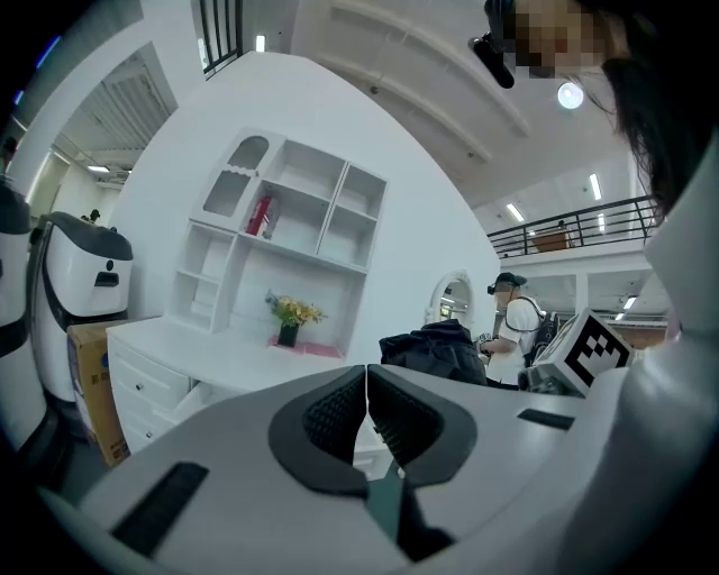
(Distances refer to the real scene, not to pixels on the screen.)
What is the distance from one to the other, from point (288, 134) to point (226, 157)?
59.6cm

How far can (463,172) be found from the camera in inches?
171.58

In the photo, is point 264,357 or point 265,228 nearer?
point 264,357

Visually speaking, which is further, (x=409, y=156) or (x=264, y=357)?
(x=409, y=156)

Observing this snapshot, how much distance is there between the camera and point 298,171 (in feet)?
3.395

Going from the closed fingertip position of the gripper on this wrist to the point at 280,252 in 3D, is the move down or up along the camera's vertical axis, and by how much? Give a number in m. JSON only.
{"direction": "up", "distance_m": 0.238}

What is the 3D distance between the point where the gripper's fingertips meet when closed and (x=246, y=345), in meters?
0.847

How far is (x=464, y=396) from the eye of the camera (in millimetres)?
63

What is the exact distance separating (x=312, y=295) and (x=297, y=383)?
1.013 m

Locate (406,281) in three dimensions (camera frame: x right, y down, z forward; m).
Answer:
(0.350, -0.023, 1.318)

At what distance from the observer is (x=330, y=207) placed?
873 millimetres

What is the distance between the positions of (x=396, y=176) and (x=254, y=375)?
65.17 inches

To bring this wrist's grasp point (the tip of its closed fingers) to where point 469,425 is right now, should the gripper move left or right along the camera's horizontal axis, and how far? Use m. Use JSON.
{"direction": "right", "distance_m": 0.031}

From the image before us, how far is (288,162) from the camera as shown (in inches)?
38.31

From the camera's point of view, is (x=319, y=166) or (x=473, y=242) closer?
(x=319, y=166)

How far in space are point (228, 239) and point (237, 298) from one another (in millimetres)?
347

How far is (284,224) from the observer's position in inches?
39.56

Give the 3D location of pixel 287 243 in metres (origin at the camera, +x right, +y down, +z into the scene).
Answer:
(-0.473, -0.261, 1.008)

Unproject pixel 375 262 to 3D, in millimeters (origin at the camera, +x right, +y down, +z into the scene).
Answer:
(101, -160, 1218)

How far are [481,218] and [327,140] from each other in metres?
5.433

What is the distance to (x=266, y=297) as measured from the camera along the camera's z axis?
2.900 ft

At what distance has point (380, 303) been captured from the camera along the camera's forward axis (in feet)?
4.010

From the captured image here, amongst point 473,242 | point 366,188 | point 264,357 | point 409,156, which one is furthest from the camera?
point 473,242

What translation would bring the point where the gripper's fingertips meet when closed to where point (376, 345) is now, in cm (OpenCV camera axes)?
(10.2, 39.7, 109.4)

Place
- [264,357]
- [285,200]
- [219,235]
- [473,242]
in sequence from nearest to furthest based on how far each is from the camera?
[264,357] < [219,235] < [285,200] < [473,242]

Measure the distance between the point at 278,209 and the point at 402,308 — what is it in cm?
111.2

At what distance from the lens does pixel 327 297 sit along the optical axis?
1.087 m
